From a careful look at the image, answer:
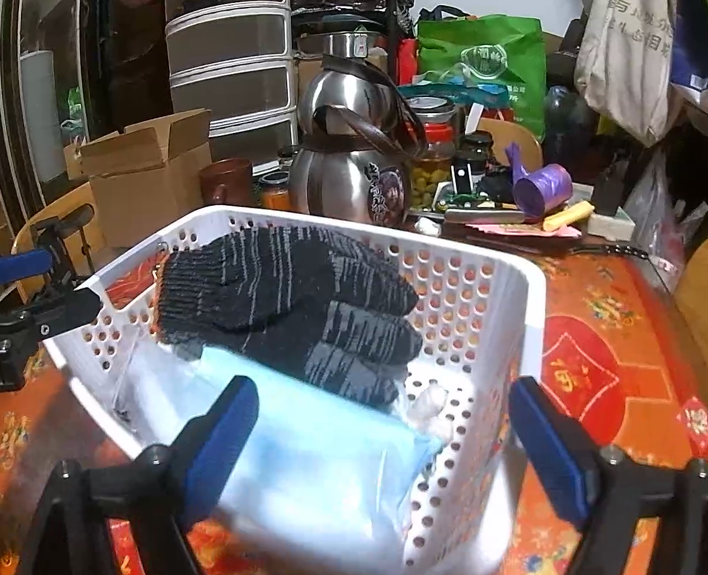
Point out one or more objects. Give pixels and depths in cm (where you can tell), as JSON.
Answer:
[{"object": "white perforated basket", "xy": [526, 325], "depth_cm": 16.5}, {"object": "clear plastic bag", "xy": [318, 441]}]

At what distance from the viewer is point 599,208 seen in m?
0.483

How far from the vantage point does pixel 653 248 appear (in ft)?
1.772

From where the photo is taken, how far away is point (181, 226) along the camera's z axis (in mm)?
299

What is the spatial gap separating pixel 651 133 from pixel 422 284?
0.620m

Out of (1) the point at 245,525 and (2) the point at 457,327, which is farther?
(2) the point at 457,327

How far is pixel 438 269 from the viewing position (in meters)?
0.252

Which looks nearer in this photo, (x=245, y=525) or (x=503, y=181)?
(x=245, y=525)

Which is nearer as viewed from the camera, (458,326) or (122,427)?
(122,427)

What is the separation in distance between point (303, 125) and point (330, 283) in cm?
28.4

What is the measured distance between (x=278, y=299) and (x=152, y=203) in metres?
0.396

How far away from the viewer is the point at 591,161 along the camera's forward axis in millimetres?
812

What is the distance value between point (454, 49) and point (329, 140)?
2.429 feet

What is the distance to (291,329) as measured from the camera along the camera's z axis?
8.32 inches

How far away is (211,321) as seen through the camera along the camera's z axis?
21.7 centimetres

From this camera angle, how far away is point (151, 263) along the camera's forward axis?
278 millimetres

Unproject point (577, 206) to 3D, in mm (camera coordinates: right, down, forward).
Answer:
(353, -130, 474)

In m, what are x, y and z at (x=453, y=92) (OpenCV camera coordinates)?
(0.268, -0.540, 0.848)
